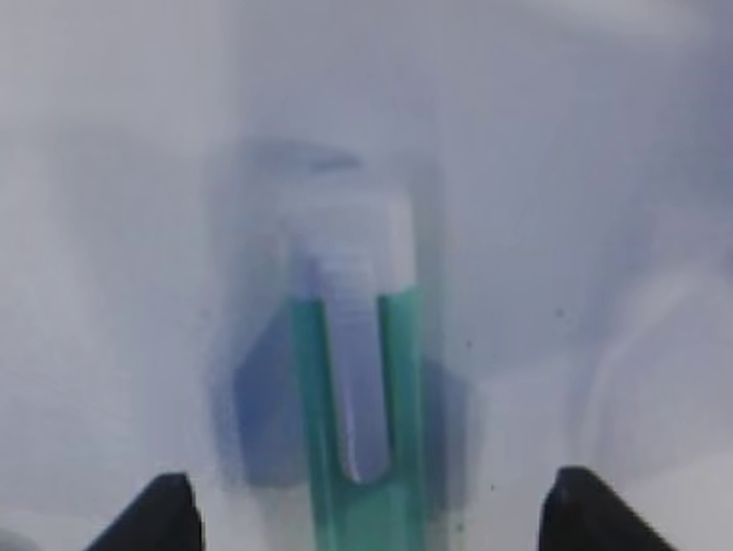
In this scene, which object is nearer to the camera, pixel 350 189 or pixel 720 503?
pixel 350 189

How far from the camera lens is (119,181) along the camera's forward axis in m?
0.113

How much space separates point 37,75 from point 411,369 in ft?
0.179

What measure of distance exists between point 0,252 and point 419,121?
0.054 metres

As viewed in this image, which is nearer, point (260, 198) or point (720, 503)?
point (260, 198)

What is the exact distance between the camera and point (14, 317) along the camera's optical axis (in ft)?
0.400

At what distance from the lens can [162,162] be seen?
0.367 ft

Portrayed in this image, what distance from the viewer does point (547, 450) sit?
130 mm

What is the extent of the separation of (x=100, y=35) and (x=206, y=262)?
1.15 inches

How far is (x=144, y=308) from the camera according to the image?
0.396 feet

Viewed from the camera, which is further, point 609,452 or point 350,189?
point 609,452

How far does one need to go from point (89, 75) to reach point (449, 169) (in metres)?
0.043

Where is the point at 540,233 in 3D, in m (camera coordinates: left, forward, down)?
(-0.021, 0.115, -0.005)

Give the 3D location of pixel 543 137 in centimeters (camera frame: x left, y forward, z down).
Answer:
(-2.1, 11.0, -1.6)

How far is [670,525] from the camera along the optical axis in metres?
0.136

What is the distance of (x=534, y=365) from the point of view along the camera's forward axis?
124mm

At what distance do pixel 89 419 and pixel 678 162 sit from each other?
83 mm

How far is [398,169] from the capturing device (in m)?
0.112

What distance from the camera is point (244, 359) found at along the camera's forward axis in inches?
4.88

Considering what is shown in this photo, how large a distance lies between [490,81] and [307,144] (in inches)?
0.87

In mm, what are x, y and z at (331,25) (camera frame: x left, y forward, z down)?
(4, 104, -27)
